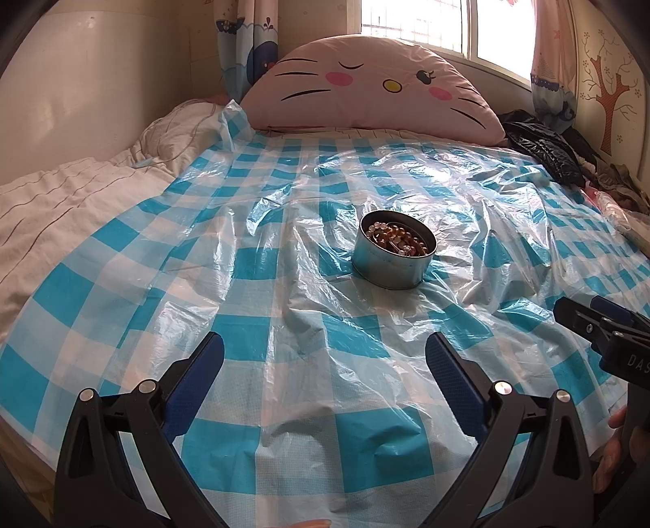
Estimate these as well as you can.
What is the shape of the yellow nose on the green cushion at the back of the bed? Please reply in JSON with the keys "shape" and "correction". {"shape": "oval", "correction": "The cushion is pink, not green."}
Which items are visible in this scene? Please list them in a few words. Cushion, plastic sheet, metal tin, curtains, window, dark clothing, gripper jaws.
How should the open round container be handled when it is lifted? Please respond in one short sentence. Grip it gently by its sides and keep it upright so that its contents do not spill.
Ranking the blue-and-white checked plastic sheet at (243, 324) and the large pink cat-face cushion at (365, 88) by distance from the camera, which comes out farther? The large pink cat-face cushion.
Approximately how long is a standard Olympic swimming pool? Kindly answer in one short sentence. A standard Olympic swimming pool is 50 metres long.
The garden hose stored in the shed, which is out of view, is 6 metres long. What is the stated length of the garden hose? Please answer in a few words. 6 metres.
